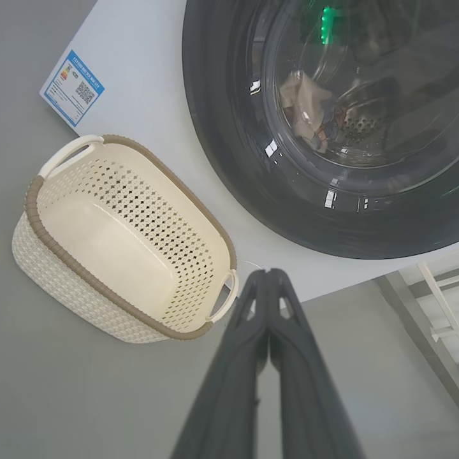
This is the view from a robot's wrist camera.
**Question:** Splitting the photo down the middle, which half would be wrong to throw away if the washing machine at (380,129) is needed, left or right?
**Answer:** right

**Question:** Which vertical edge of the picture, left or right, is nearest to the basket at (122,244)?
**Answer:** left

